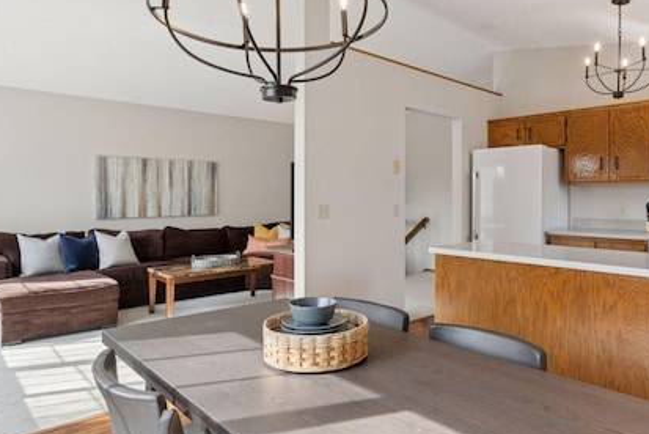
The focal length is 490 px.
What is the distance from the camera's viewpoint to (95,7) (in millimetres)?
3979

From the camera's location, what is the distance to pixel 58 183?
593cm

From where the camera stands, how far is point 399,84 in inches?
158

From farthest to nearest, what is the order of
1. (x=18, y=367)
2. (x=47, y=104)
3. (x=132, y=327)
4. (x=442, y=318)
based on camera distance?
(x=47, y=104), (x=18, y=367), (x=442, y=318), (x=132, y=327)

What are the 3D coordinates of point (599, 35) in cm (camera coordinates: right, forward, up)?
(254, 413, 167)

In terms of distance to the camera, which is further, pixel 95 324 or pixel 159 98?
pixel 159 98

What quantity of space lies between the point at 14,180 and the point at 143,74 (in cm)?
174

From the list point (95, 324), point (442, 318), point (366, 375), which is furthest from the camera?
point (95, 324)

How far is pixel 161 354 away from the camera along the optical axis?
1.67m

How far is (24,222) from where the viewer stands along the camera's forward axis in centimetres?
575

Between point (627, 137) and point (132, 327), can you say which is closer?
point (132, 327)

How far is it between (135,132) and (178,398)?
18.4 feet

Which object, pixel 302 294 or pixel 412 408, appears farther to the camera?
pixel 302 294

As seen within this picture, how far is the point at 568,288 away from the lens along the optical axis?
90.4 inches

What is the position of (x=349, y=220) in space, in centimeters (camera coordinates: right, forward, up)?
(21, 366, -3)

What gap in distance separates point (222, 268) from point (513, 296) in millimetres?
3376

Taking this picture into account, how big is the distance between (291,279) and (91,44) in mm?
2895

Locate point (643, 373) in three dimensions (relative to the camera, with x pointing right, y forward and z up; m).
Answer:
(1.42, 2.01, -0.70)

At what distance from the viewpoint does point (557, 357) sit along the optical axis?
2.36m

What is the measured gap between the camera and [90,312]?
15.3 ft

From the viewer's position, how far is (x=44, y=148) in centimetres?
583

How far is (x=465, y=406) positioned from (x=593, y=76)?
14.9 ft

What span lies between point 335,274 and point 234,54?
9.44ft
